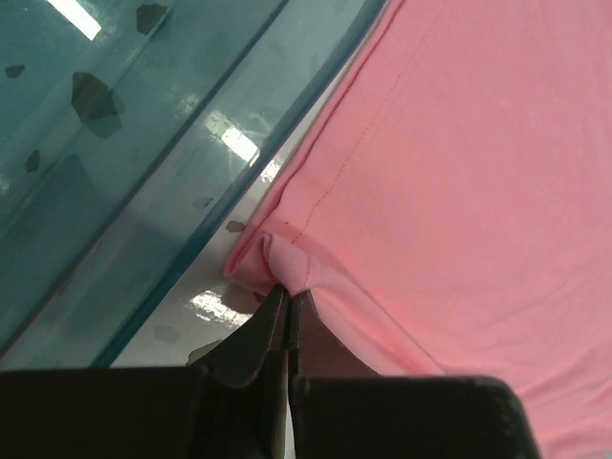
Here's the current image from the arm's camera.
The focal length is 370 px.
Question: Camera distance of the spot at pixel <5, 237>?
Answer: Looks like 11.6 cm.

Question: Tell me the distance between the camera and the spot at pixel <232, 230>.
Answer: It's about 15.0 cm away.

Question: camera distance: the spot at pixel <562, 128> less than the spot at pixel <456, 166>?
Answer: No

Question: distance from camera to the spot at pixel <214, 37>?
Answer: That's 12.7 cm.

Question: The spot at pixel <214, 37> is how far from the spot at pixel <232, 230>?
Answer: Close to 7.0 cm.

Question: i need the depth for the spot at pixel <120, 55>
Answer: 11.6 cm or so.

